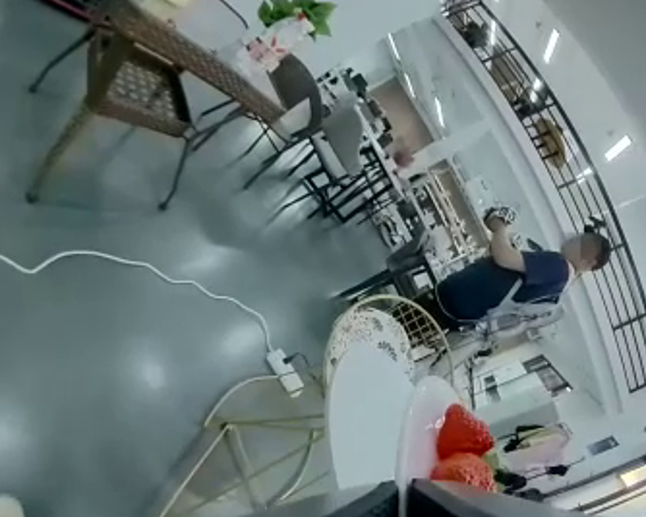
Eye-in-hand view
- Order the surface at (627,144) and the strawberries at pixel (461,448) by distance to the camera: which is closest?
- The strawberries at pixel (461,448)
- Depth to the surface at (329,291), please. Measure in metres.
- 2.038 metres
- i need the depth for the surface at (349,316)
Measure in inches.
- 32.5 inches
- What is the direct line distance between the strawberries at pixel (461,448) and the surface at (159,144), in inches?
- 66.1 inches
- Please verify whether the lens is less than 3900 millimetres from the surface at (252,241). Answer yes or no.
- Yes
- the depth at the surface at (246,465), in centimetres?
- 84.4 centimetres
